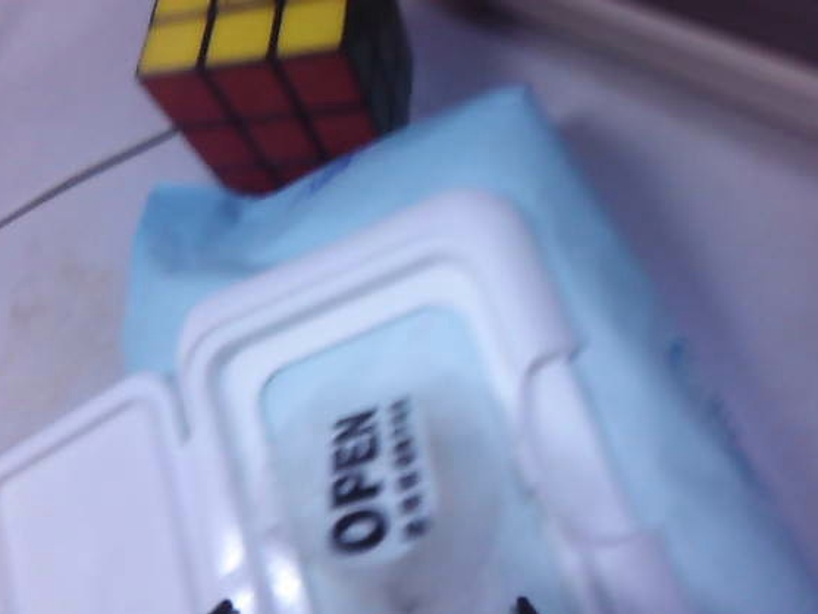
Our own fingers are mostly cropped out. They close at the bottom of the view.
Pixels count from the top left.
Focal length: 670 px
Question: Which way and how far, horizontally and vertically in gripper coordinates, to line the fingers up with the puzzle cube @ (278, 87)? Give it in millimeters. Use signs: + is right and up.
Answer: -35, 49

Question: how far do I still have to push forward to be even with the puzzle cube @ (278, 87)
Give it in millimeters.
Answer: 120

